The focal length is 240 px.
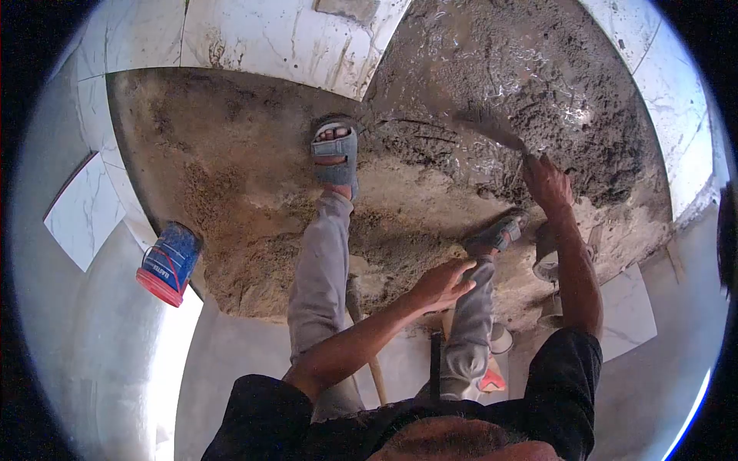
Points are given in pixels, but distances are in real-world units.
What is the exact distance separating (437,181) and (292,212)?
50.0 cm

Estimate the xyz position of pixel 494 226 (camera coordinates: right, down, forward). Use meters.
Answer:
(0.391, -0.047, 0.710)

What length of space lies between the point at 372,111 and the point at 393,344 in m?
1.33

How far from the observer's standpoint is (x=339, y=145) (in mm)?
524

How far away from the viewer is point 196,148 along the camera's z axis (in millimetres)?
595

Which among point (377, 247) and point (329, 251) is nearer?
point (329, 251)

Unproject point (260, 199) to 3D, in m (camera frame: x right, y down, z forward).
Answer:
(-0.412, -0.147, 0.768)

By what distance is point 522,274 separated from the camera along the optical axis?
3.284 feet

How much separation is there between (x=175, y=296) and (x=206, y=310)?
0.23 m

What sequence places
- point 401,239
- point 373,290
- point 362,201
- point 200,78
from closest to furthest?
point 200,78, point 362,201, point 401,239, point 373,290

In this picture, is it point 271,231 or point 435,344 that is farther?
point 271,231

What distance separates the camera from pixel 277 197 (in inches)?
29.61

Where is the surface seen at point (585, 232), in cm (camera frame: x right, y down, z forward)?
(89.5, -3.3, 71.1)

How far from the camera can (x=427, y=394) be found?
1.442ft

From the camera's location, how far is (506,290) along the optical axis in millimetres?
1166

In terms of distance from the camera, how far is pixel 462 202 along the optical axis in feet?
2.26

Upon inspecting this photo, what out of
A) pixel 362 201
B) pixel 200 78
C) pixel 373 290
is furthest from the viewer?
pixel 373 290

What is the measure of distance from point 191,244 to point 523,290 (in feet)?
6.12

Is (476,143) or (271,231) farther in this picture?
(271,231)

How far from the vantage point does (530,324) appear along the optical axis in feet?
4.97

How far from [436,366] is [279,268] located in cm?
78.2

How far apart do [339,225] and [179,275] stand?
97.6 cm

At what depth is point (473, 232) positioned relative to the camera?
773 millimetres
